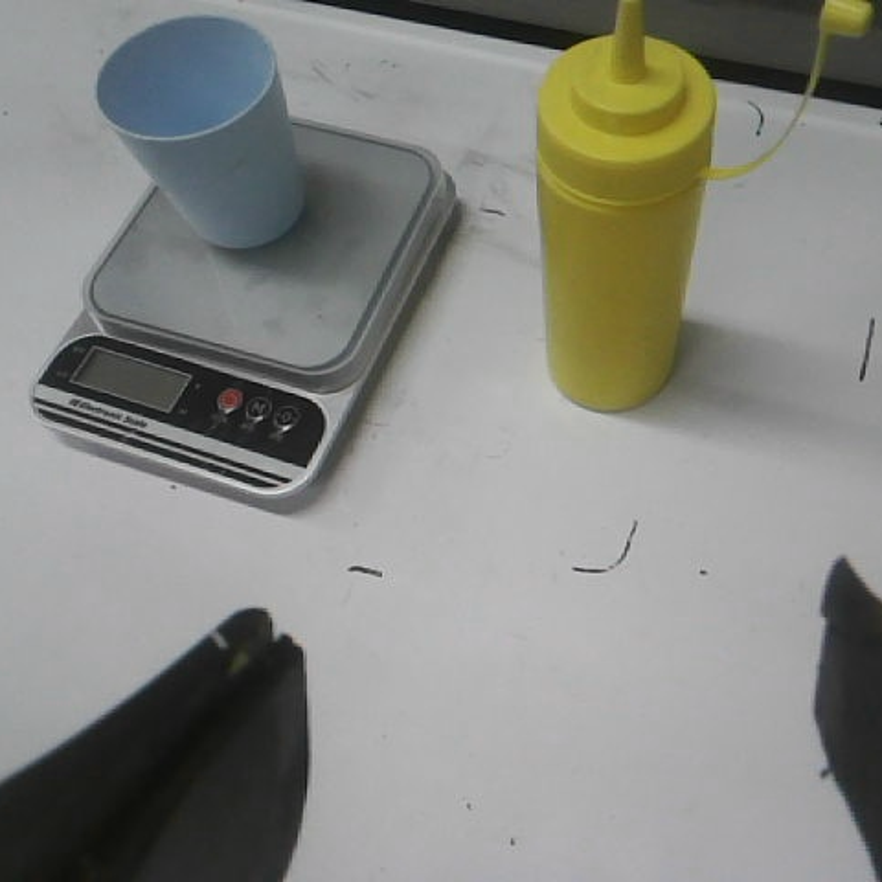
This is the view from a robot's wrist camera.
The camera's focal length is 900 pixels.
how much further does the gripper need to advance to be level with the bottle near [625, 100]
8.2 inches

Tell me the sideways distance I'd have to cover to line up with the bottle near [625, 100].
0.9 inches to the right

Specify the displacement of the fingertips to the cup near [188, 90], resolved along the gripper's left-right, up-down and forward-back axes.
6.4 inches to the left, 2.6 inches up, 13.4 inches forward

My hand camera: how far up or down to the bottle near [625, 100] from my aim?
2.5 inches up

